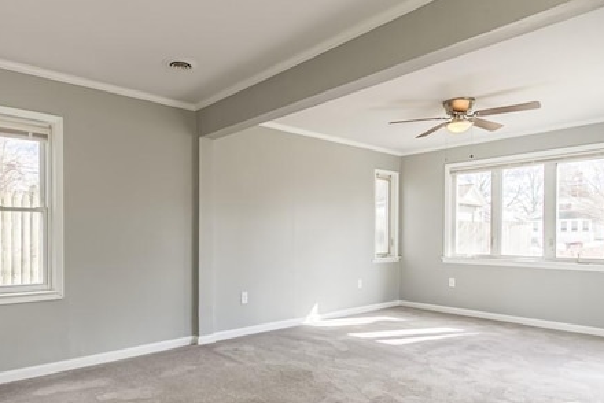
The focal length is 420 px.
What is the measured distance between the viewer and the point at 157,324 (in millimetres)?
4021

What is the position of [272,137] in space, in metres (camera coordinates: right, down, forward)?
(-0.39, -0.78, 5.27)

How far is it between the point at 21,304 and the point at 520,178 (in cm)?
602

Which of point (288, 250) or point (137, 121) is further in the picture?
point (288, 250)

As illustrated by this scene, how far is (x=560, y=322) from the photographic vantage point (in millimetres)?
5487

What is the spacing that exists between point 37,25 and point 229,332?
3.38m

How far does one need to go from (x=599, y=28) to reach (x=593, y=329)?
12.2 feet

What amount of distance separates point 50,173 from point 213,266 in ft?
6.09

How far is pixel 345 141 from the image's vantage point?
245 inches

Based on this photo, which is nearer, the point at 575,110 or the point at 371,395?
the point at 371,395

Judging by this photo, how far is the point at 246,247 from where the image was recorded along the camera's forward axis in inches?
192

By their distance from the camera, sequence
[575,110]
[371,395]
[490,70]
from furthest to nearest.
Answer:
[575,110] > [490,70] > [371,395]

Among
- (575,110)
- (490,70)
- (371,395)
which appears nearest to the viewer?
(371,395)

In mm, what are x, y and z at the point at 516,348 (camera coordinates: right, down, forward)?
(2197, 1538, 4479)

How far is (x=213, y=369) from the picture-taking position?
351 centimetres

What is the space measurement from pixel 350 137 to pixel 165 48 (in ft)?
11.3

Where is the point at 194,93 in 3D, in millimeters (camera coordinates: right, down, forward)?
(-1069, -1046, 4124)

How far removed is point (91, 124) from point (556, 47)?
3.76m

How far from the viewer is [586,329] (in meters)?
5.27

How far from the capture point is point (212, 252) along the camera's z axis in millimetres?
4471

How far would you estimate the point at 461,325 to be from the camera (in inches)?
218

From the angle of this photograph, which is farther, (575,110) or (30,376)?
(575,110)

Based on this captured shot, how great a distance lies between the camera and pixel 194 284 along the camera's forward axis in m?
4.36
